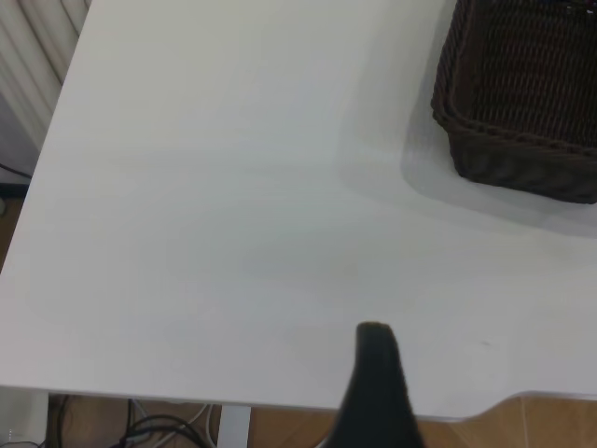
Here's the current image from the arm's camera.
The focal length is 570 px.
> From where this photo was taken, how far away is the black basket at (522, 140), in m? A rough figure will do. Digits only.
0.43
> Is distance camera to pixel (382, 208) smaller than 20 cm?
nope
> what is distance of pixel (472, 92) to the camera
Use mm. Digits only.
561
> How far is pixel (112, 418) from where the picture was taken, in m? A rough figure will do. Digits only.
1.23
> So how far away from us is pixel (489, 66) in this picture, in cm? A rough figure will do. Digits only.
59
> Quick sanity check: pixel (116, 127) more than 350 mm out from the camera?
yep
